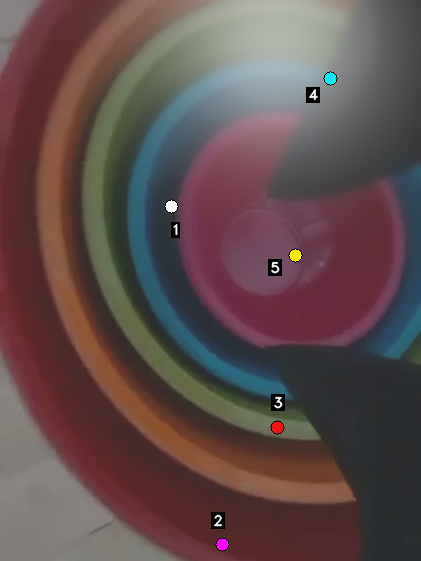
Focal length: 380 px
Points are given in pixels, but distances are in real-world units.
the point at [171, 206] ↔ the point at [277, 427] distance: 10.5 cm
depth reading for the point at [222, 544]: 12.2 cm
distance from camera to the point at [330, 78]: 7.0 cm
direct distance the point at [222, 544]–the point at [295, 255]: 13.3 cm
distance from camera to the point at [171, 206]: 17.0 cm
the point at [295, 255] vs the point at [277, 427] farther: the point at [295, 255]
